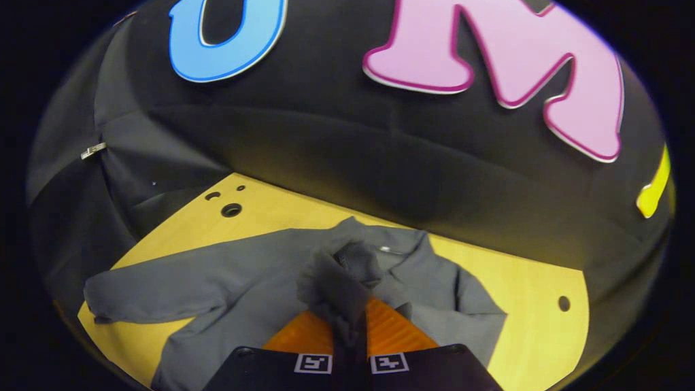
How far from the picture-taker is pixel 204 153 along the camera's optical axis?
0.527 m

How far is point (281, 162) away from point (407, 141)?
10.38 inches

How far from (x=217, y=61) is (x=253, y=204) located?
387 millimetres

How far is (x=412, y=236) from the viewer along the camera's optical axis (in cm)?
42.9

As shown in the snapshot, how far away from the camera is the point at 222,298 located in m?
0.280

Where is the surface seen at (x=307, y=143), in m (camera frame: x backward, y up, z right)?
(-0.357, 0.101, -0.068)

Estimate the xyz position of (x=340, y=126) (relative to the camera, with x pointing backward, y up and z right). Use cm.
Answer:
(-30.3, 11.4, -1.0)

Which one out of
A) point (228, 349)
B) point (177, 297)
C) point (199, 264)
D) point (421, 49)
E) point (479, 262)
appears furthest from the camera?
point (479, 262)

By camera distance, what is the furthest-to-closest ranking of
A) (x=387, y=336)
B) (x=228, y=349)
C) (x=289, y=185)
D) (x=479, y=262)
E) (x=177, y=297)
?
(x=289, y=185) > (x=479, y=262) > (x=177, y=297) > (x=228, y=349) > (x=387, y=336)

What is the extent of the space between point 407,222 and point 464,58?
1.221ft

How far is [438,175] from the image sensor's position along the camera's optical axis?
31.2 cm

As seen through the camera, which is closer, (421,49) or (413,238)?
(421,49)

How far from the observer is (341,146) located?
1.109 feet

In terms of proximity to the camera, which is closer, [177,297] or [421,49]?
[421,49]

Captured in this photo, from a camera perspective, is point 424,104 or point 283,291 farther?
point 283,291

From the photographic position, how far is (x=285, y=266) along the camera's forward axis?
357mm

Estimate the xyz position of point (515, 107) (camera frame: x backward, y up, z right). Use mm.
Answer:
(-178, 118, 196)

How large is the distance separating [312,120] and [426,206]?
261 mm

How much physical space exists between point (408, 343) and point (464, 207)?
0.330m

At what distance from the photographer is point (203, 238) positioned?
0.405 metres

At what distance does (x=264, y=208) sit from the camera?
0.501 m

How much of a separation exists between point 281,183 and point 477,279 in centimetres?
49.6

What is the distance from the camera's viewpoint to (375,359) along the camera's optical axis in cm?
6.2
